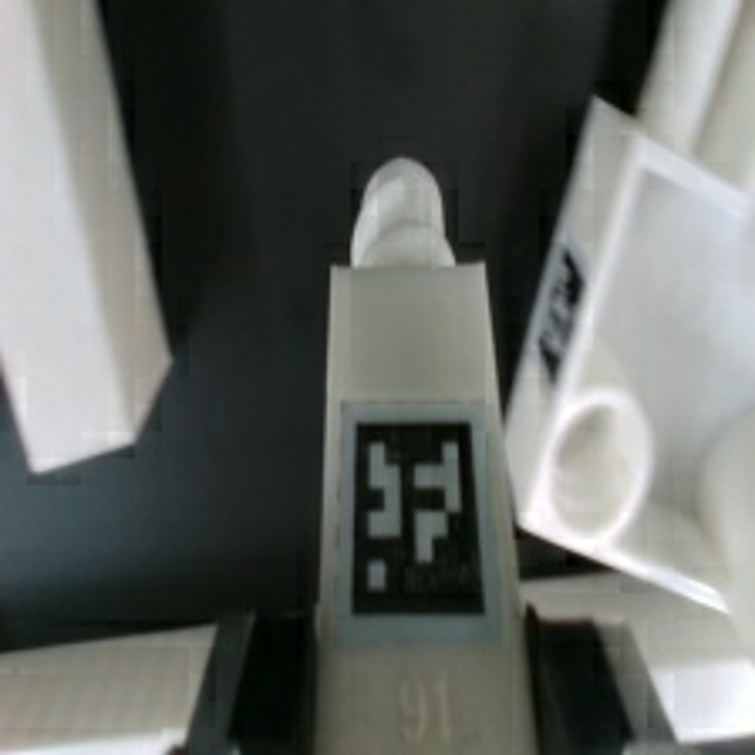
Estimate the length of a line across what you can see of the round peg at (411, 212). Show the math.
Physical size ≈ 1.6 cm
Edges: (362, 212), (443, 212)
Apparent size = 443 − 362 = 81 px
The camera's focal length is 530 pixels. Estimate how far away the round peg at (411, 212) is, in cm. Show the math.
Distance = focal length × physical size ÷ apparent size = 530 × 1.6 ÷ 81 = 10.5 cm
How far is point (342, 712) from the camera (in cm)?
6.6
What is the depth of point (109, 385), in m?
0.149
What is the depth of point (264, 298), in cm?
17.6
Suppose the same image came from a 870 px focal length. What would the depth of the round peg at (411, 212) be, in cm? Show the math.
Distance = focal length × physical size ÷ apparent size = 870 × 1.6 ÷ 81 = 17.2 cm
